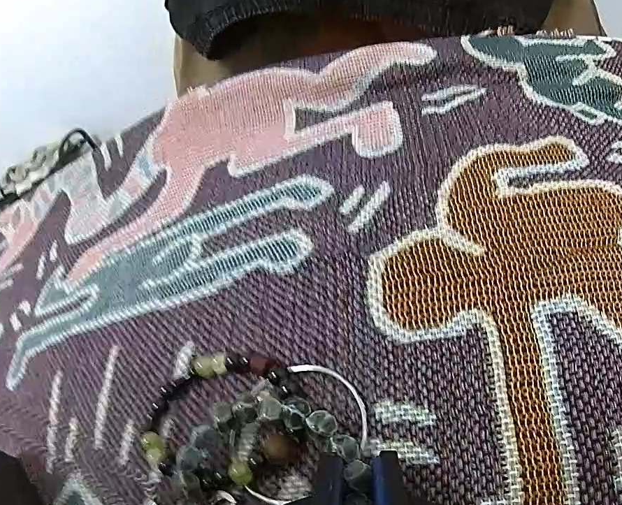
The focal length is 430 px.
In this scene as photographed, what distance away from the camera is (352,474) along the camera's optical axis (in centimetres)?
10.9

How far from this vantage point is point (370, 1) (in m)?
0.435

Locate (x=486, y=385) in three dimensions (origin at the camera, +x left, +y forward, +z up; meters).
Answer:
(-0.056, 0.123, -0.040)

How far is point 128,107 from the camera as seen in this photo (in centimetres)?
159.9

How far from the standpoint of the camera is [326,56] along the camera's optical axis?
0.285 metres

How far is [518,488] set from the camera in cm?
9.8

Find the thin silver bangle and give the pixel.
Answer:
[349,394]

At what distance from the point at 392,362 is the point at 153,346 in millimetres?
114

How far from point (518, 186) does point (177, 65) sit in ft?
1.527

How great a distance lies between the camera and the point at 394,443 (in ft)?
0.399

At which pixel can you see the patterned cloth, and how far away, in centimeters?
(558, 310), 13.0 centimeters

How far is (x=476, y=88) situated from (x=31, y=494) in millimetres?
328

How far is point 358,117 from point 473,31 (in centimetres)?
24.1

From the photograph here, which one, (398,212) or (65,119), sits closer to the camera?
(398,212)

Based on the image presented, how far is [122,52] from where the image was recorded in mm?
1418

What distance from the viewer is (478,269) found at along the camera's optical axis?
152mm

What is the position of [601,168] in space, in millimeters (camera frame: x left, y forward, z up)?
(-132, 167, 48)

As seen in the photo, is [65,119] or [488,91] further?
[65,119]
